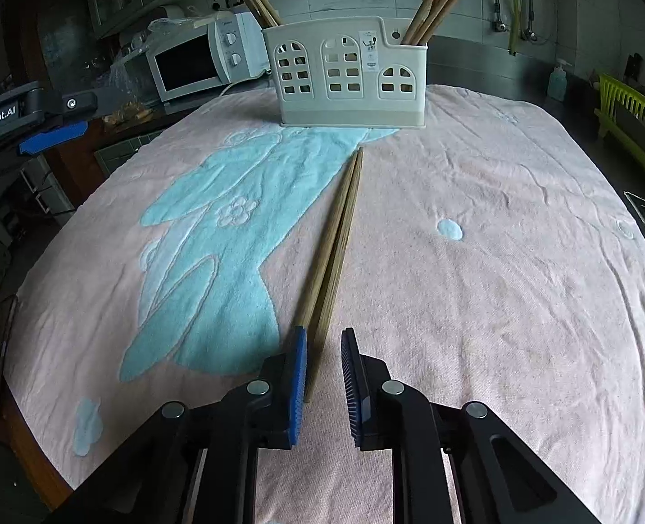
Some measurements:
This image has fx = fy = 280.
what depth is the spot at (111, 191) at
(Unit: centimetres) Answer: 32 cm.
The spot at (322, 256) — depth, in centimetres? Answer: 18 cm.
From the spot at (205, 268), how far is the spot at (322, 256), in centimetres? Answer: 9 cm.
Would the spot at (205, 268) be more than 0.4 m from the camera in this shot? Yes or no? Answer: No.
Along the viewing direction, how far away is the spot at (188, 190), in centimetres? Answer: 27 cm.
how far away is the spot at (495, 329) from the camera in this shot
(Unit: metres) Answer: 0.13 m.
